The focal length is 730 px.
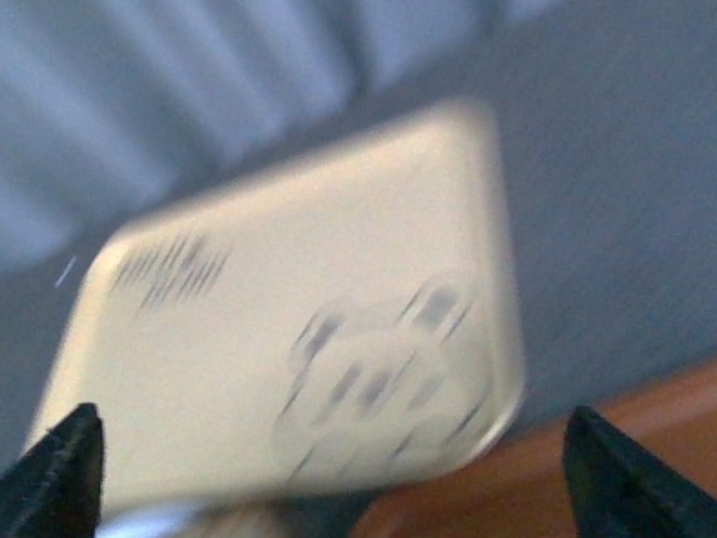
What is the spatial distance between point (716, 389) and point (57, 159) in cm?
47.2

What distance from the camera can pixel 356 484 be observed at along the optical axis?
1.089 ft

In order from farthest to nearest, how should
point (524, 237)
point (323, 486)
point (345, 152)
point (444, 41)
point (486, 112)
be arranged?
point (444, 41) > point (345, 152) > point (486, 112) > point (524, 237) > point (323, 486)

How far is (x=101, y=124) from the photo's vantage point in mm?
529

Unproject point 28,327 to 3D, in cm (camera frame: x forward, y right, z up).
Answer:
(55.7, -26.5, -4.7)

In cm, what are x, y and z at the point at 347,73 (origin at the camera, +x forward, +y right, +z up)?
(51.8, -0.9, 13.9)

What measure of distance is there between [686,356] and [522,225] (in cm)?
10.9

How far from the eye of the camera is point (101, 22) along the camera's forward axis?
469 mm

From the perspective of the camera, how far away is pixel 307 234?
45.8 centimetres

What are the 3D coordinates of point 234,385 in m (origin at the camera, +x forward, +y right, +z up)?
(0.407, -0.071, -0.066)

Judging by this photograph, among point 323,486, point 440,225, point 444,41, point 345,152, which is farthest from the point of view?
point 444,41

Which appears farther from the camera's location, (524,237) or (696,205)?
(524,237)

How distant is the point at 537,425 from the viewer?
1.017ft

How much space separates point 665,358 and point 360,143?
246mm

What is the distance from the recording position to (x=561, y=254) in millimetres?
360

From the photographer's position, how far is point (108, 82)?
51.0 centimetres

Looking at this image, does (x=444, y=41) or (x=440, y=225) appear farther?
(x=444, y=41)

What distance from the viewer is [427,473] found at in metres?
0.317

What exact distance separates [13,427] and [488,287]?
345 mm

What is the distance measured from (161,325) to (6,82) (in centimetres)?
21.0

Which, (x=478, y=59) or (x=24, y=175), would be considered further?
(x=24, y=175)

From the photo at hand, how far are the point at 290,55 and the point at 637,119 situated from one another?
8.92 inches

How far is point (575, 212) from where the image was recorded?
1.219 ft
